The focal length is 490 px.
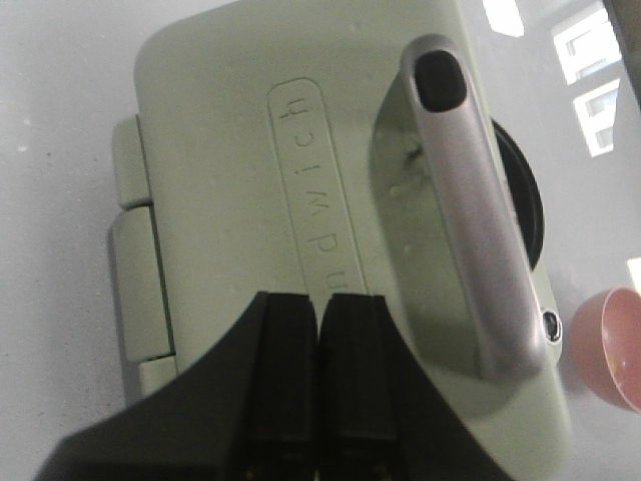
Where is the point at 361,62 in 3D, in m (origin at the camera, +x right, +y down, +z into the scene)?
(0.014, -0.055, 0.173)

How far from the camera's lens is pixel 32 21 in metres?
0.330

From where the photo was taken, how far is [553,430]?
0.488 ft

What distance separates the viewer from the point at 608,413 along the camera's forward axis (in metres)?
0.570

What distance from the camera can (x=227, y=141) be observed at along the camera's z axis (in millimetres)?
182

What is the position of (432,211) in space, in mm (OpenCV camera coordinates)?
(36, -2, 161)

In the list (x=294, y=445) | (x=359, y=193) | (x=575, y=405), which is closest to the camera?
(x=294, y=445)

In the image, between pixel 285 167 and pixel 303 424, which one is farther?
pixel 285 167

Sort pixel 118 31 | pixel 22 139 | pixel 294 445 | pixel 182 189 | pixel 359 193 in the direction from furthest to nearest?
1. pixel 118 31
2. pixel 22 139
3. pixel 182 189
4. pixel 359 193
5. pixel 294 445

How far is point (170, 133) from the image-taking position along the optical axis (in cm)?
19.1

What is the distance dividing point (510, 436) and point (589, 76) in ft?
2.670

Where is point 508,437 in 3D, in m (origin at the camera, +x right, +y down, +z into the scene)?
(0.057, 0.067, 0.151)

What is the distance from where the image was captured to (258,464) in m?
0.073

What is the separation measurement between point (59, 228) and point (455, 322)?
25.5 cm

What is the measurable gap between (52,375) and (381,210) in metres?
0.231

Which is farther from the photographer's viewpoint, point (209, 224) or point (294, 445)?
point (209, 224)

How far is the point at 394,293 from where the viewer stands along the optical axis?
161 mm

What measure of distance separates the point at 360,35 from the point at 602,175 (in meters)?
0.689

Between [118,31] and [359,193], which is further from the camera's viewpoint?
[118,31]

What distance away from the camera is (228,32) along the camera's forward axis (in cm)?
18.8

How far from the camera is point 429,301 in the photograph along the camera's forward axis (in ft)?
0.519

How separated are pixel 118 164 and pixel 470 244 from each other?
0.174m
